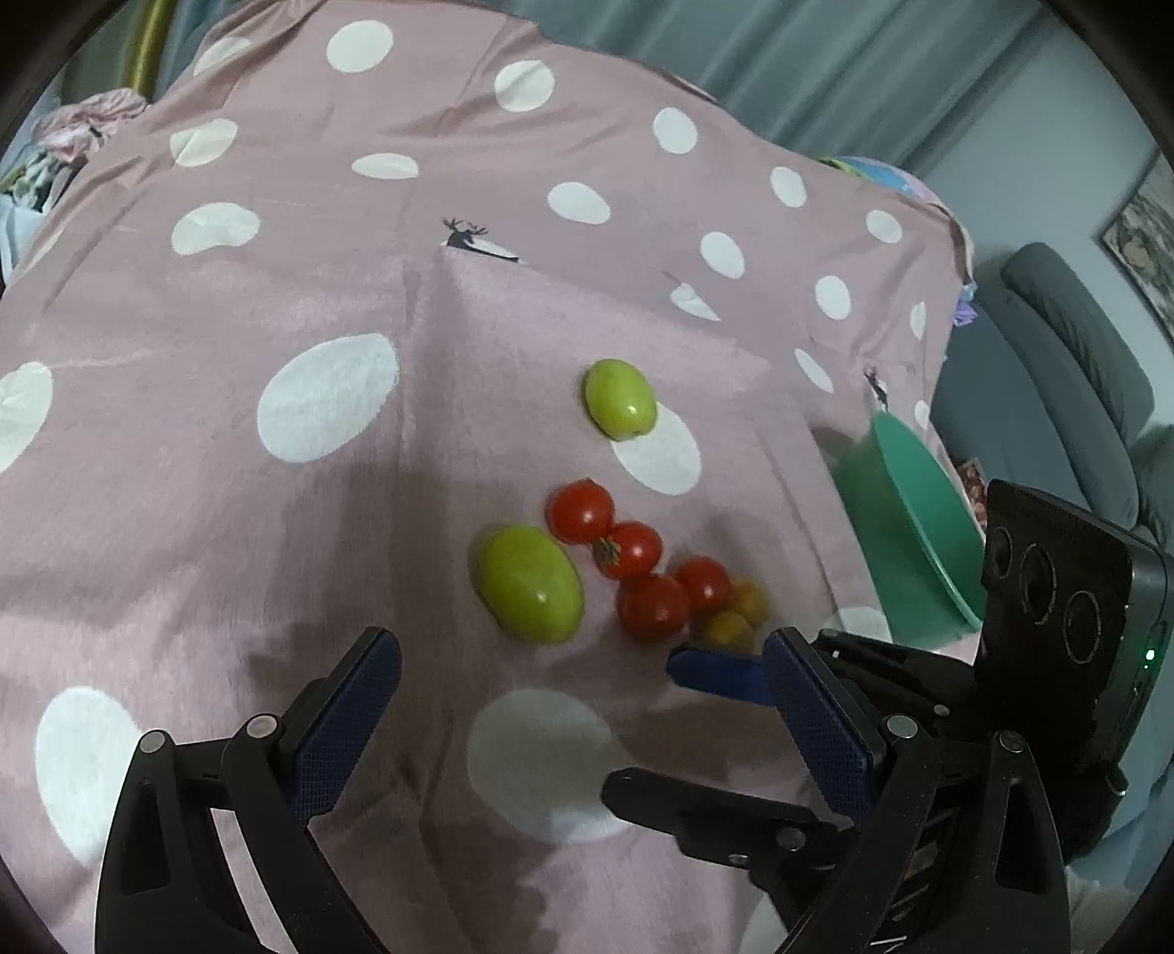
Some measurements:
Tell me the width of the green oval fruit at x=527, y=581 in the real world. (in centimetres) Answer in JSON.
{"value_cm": 3.4}

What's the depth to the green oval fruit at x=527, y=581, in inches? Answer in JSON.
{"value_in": 6.1}

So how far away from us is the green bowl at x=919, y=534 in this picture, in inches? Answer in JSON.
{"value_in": 8.6}

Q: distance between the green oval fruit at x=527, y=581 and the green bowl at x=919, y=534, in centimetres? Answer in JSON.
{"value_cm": 23.2}

